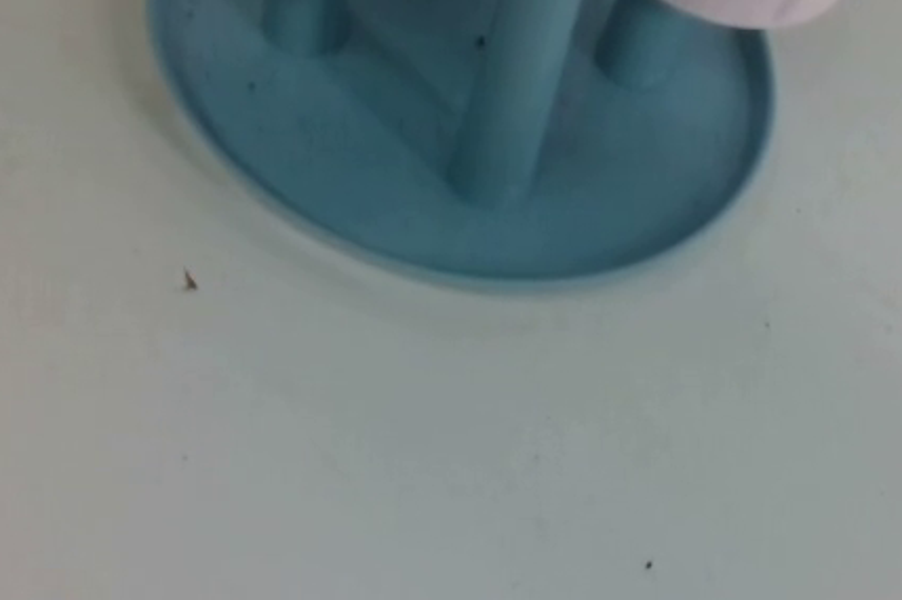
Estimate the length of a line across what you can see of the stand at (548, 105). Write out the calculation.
Actual span ≈ 17.9 cm
Edge pixels: (180, 105), (772, 105)
Apparent span = 772 − 180 = 592 px
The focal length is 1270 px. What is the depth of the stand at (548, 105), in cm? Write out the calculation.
Distance from the camera = focal length × actual span ÷ apparent span = 1270 × 17.9 ÷ 592 = 38.4 cm
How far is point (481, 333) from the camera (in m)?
0.35
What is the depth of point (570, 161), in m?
0.38
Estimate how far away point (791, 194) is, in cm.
40.1
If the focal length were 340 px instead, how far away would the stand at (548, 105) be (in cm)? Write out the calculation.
Distance from the camera = focal length × actual span ÷ apparent span = 340 × 17.9 ÷ 592 = 10.3 cm
